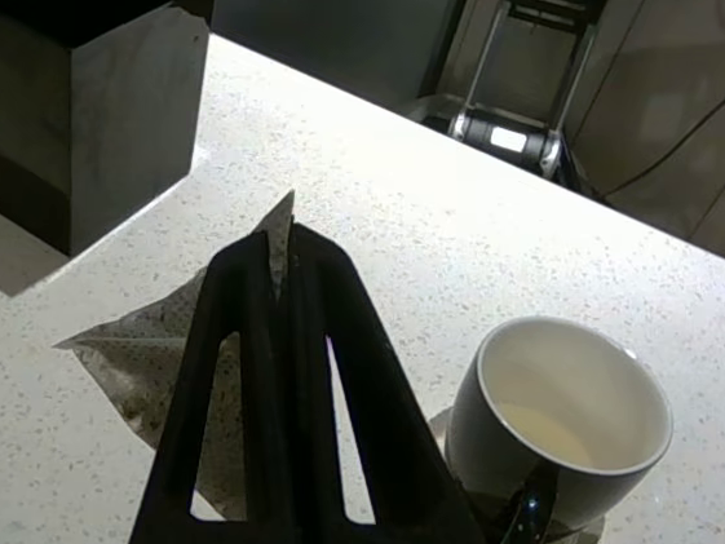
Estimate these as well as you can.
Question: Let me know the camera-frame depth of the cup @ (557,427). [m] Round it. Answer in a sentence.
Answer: The estimated depth of the cup @ (557,427) from the camera is 0.43 m.

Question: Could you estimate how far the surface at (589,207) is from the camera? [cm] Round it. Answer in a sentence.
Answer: The surface at (589,207) sits 68 cm from the camera.

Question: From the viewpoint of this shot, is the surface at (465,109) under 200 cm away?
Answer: yep

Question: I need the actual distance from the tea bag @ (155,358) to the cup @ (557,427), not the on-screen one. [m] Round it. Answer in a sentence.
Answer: Going straight from the tea bag @ (155,358) to the cup @ (557,427) covers 0.34 m.

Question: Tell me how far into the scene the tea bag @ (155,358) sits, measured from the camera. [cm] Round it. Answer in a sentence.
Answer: The range from the camera to the tea bag @ (155,358) is 13 cm.

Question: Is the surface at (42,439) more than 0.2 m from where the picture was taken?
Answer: yep

